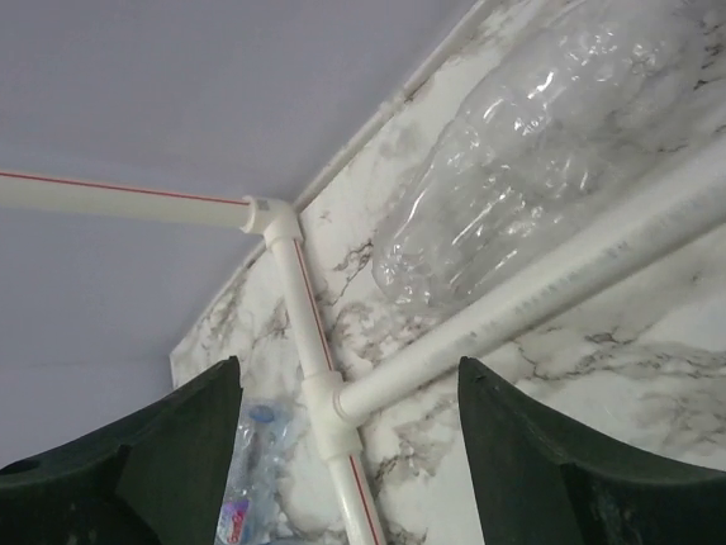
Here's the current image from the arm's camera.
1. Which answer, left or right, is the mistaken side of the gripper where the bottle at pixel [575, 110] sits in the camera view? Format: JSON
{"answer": "left"}
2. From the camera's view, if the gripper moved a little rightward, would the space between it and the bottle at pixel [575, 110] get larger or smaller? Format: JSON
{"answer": "smaller"}
